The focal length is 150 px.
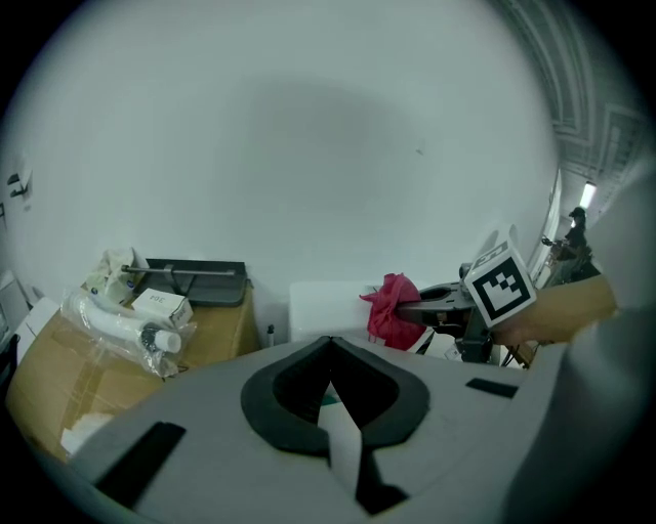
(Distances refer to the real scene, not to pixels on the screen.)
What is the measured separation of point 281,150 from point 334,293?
0.304 meters

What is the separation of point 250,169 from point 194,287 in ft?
0.969

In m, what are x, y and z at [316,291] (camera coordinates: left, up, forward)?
(0.023, -0.056, 0.285)

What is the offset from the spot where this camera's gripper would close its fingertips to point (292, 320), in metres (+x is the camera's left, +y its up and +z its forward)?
(0.061, -0.035, 0.108)

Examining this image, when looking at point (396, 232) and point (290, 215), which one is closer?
point (290, 215)

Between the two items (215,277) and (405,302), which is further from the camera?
(215,277)

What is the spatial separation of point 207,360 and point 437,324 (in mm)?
351

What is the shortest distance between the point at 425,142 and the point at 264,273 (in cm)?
55.3

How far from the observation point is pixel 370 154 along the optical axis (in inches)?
12.03

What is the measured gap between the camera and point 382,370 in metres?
0.061

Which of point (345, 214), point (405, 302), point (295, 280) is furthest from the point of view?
point (295, 280)

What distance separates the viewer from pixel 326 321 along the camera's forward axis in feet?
0.732

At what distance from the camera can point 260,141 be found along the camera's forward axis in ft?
0.815

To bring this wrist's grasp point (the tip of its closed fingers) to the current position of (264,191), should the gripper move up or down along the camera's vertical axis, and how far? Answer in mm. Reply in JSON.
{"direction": "up", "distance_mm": 200}

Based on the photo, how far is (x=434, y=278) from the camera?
56.2 centimetres

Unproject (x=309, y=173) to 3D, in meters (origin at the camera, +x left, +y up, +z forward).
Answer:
(0.041, 0.186, 0.300)

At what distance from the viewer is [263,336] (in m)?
0.481

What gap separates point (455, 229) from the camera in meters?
0.475

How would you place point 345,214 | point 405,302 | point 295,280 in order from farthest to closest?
point 295,280, point 345,214, point 405,302

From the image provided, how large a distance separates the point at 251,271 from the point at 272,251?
0.261 ft

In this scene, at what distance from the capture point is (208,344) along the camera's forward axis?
0.211 m

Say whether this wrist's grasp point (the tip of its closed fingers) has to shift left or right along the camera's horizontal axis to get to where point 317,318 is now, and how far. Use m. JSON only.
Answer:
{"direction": "left", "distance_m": 0.025}

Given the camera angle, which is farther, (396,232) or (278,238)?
(396,232)

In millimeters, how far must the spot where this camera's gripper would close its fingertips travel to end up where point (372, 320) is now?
142

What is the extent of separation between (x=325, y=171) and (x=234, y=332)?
0.371 metres

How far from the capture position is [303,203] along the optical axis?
32.7 centimetres

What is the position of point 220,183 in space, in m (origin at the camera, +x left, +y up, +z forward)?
(0.223, 0.161, 0.264)
